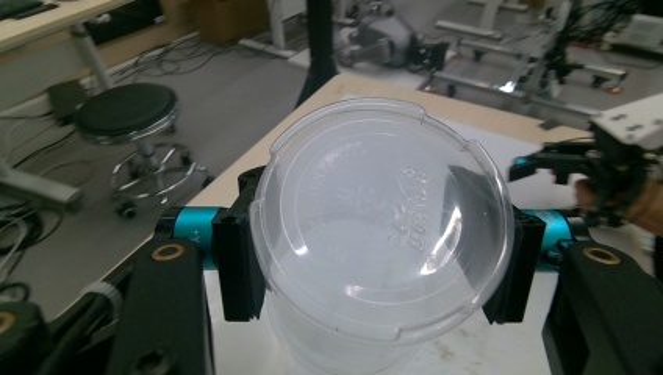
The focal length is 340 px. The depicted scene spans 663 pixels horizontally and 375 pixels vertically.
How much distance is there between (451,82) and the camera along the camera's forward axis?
192.9 cm

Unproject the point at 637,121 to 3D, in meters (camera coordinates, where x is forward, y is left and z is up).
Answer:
(0.346, -0.314, 0.068)

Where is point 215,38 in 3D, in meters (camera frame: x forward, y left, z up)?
(2.371, 0.819, 1.049)

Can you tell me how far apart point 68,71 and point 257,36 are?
1.301 m

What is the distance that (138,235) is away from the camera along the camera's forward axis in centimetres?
123.4

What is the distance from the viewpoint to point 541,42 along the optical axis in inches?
90.71

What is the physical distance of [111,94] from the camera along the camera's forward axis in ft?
3.683

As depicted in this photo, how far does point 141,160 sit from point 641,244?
1.498 meters

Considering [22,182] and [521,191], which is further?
[22,182]

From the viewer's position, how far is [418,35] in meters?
1.983

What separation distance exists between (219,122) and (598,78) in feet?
7.071

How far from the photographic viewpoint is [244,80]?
2.049m

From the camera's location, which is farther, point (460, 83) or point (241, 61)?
point (241, 61)

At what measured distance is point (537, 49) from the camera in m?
2.233

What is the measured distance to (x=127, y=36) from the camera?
7.211 ft

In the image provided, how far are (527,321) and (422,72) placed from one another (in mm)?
1844

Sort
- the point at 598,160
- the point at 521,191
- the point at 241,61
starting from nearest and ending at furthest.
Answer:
the point at 598,160, the point at 521,191, the point at 241,61

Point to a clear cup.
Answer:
(383, 227)
